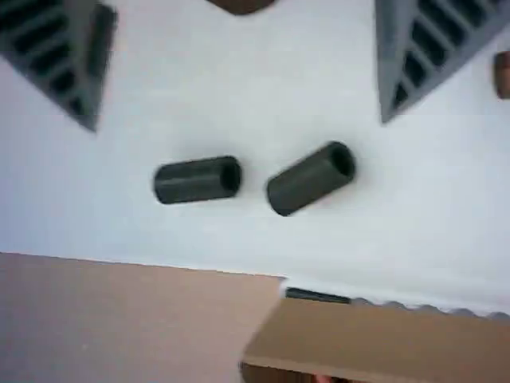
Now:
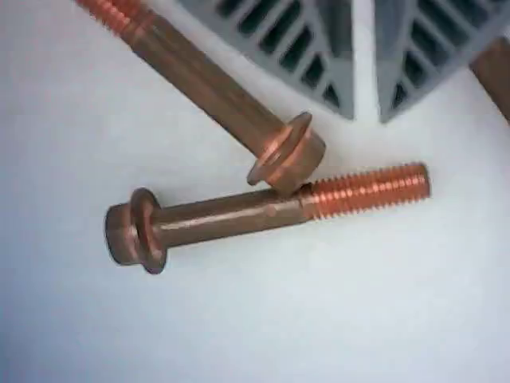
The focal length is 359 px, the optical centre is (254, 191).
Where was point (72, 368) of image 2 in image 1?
out of view
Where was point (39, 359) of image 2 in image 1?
out of view
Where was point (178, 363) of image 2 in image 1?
out of view
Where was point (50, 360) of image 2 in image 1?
out of view
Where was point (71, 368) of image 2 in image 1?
out of view
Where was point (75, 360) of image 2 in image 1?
out of view
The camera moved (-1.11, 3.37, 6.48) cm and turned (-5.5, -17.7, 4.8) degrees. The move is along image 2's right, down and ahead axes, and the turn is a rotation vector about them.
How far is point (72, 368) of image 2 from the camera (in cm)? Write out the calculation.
Same point in image 1: out of view, so can't triangulate
Depth: about 14.7 cm
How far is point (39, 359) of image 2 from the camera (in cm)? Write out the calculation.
Same point in image 1: out of view, so can't triangulate
Depth: about 14.8 cm
